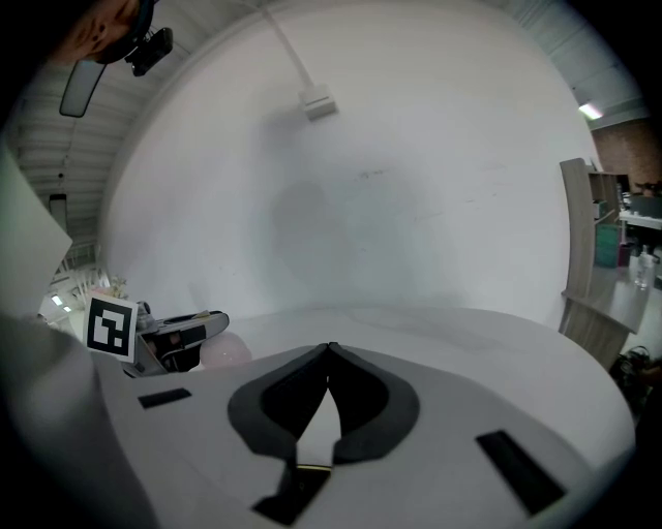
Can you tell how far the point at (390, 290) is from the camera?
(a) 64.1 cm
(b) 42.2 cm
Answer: (b)
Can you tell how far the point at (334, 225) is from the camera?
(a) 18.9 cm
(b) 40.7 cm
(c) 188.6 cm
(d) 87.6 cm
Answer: (b)
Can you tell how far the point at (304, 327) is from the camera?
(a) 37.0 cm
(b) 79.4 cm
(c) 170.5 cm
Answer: (a)
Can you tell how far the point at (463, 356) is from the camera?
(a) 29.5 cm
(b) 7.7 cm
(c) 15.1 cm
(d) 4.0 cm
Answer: (c)
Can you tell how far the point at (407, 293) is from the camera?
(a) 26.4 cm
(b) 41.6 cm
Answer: (b)
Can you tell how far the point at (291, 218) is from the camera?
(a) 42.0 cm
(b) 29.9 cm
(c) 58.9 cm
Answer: (a)
